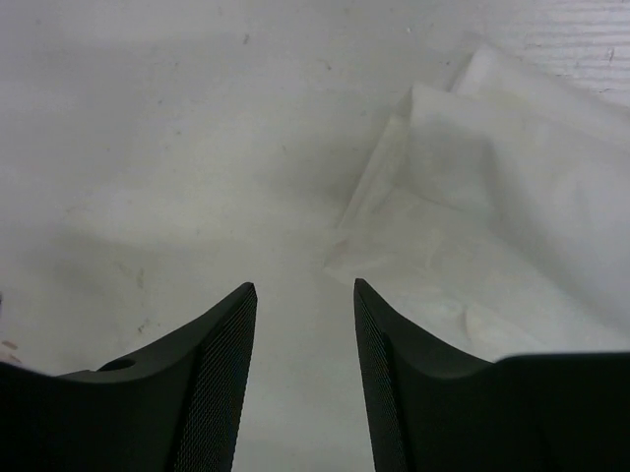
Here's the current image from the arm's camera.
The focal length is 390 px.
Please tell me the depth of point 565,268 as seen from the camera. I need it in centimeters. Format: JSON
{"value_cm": 17.7}

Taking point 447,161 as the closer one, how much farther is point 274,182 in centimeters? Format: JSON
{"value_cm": 4.8}

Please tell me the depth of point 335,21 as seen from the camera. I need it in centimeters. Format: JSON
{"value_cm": 19.4}

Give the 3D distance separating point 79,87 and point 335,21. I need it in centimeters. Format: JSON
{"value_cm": 21.1}

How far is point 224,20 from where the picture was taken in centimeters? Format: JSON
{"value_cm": 22.1}

